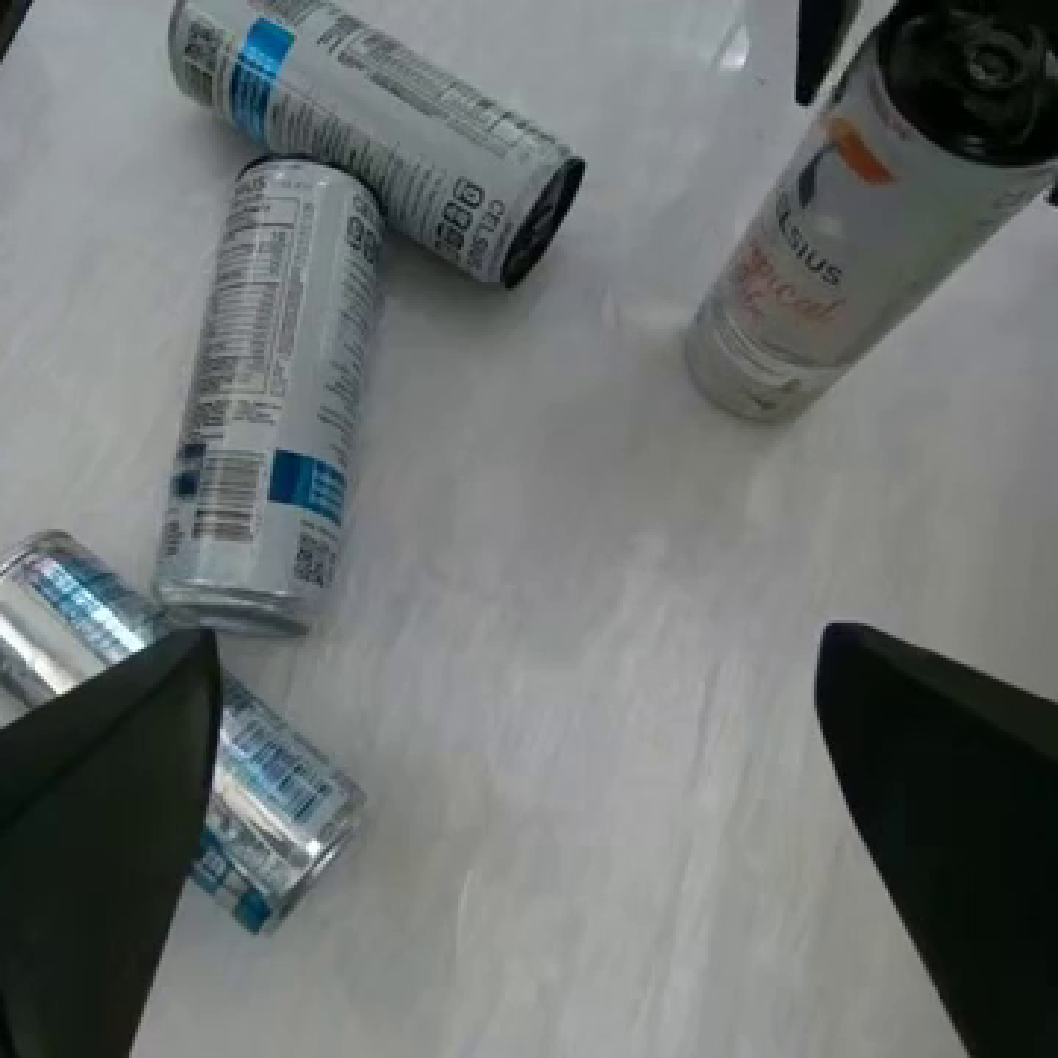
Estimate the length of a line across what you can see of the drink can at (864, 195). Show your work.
Real size ≈ 5.2 cm
Edges: (803, 145), (953, 267)
Size in the image = √((953 − 803)² + (267 − 145)²) = 193 px
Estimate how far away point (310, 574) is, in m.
0.298
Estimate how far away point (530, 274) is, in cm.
37.9
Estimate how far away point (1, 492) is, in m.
0.350
